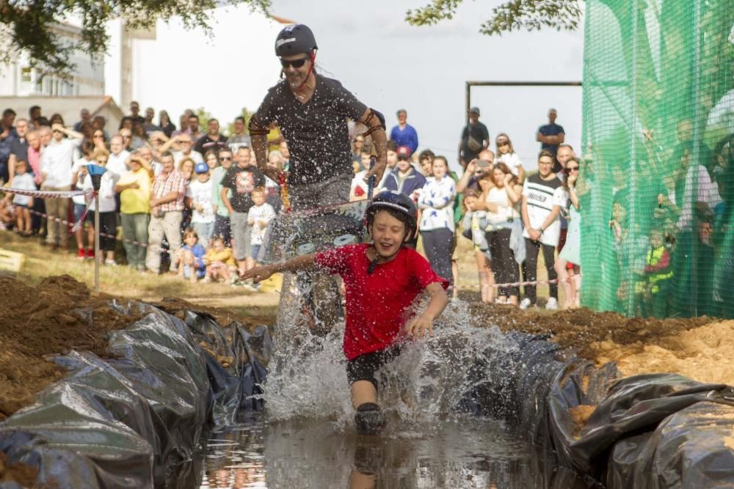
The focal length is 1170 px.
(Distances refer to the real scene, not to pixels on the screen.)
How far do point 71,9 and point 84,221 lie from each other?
355cm

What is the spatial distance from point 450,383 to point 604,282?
5097 mm

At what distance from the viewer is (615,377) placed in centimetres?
673

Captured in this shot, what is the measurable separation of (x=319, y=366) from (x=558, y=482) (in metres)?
2.61

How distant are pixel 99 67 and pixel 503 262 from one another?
1709 inches

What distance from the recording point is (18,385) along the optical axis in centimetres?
511

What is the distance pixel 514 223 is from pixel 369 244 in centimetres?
760

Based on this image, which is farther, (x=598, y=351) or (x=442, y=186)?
(x=442, y=186)

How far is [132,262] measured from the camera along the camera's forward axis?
1828cm

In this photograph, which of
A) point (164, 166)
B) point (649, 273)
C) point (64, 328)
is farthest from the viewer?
point (164, 166)

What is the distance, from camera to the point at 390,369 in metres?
7.66

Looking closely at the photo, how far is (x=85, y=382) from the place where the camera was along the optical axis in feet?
17.9

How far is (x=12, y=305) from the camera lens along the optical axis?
7512 mm

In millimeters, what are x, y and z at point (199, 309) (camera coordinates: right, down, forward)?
(-1418, 546, 9875)

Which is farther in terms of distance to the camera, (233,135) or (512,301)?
(233,135)

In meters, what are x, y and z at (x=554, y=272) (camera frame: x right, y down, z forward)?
(2.43, 0.36, 15.14)

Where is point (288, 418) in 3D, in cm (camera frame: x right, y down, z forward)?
(-55, 121, 809)

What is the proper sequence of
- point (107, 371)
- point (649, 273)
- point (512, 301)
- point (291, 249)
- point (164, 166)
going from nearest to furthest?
point (107, 371)
point (291, 249)
point (649, 273)
point (512, 301)
point (164, 166)

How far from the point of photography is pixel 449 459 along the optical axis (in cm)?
663

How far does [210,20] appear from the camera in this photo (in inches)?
791

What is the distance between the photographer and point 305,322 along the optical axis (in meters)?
8.70

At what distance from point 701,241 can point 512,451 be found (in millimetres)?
3968
